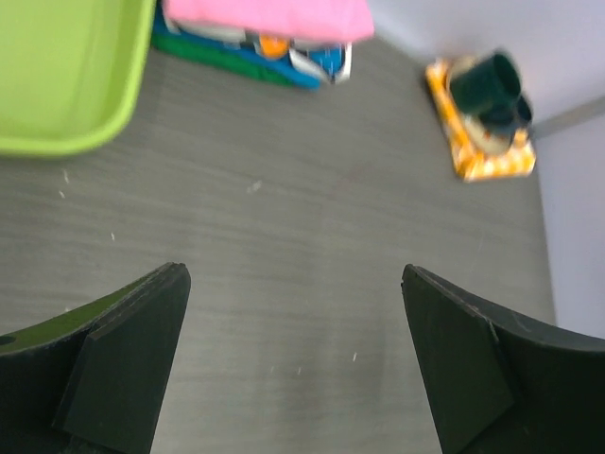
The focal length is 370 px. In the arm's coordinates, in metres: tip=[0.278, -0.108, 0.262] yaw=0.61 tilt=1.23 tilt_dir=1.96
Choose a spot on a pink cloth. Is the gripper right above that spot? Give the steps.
Pink cloth: pixel (324, 21)
Spot straight below the gripper: (160, 313)
Gap right in the picture ≈ 0.114 m
Gap up in the picture ≈ 0.306 m
Picture right, in the arm's axes = (cos(yaw), sin(yaw)) = (cos(0.61), sin(0.61)) = (0.820, 0.573)
Picture up, in the arm's axes = (-sin(yaw), cos(yaw)) = (-0.573, 0.820)
Move = gap right × picture right + gap up × picture up = 0.114 × (0.820, 0.573) + 0.306 × (-0.573, 0.820) = (-0.082, 0.316) m
Goal = tip + move = (0.278, -0.108) + (-0.082, 0.316) = (0.196, 0.208) m
Length of the move = √((-0.082)² + 0.316²) = 0.326 m
Lined up (within 0.02 m)? 0.326 ≥ 0.02, so no
